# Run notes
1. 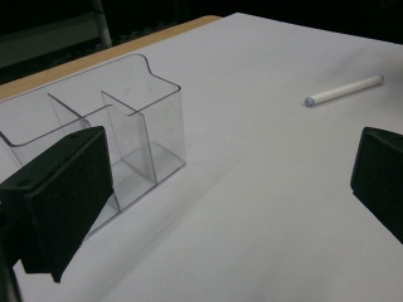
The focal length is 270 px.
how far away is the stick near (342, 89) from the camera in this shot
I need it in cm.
37.7
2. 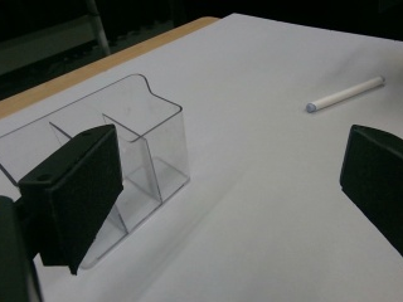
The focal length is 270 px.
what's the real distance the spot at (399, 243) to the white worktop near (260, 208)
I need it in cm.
18.0
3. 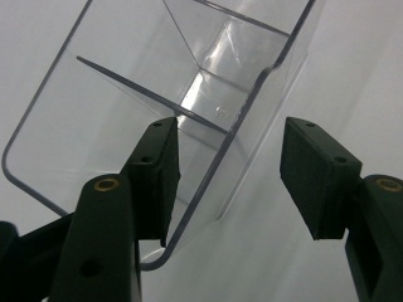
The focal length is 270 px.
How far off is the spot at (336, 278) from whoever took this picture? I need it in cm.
15.4
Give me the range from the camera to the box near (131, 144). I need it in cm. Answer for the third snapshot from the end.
21.4
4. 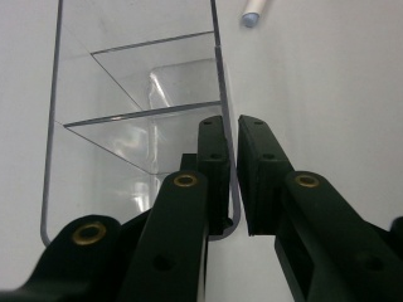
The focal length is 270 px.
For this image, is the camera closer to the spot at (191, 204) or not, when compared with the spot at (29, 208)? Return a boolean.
true
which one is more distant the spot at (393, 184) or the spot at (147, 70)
spot at (147, 70)
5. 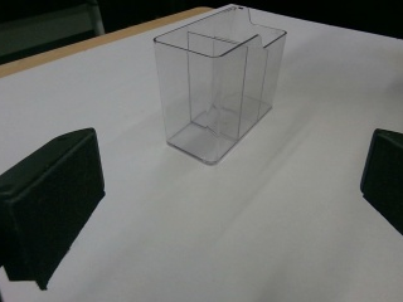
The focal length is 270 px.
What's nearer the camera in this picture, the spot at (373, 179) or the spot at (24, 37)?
spot at (373, 179)
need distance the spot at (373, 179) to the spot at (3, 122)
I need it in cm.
36.0
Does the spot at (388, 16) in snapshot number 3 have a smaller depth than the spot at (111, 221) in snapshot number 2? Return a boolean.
true
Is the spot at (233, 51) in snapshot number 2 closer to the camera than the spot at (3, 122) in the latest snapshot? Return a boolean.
false
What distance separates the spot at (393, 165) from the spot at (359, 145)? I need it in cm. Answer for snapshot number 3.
2.2
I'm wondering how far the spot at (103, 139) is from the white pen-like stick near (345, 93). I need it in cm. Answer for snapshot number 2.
37.8
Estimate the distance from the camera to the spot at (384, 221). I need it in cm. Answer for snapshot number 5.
20.1
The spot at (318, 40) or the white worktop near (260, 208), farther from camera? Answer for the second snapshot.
spot at (318, 40)
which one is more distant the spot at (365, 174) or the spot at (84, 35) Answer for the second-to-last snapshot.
spot at (84, 35)
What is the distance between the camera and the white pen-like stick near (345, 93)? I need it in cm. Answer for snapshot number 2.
37.5
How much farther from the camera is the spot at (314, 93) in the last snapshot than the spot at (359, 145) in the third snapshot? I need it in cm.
18.8
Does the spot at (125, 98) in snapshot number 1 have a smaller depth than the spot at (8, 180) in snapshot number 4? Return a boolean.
false
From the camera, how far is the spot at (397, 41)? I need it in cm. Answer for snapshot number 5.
48.4
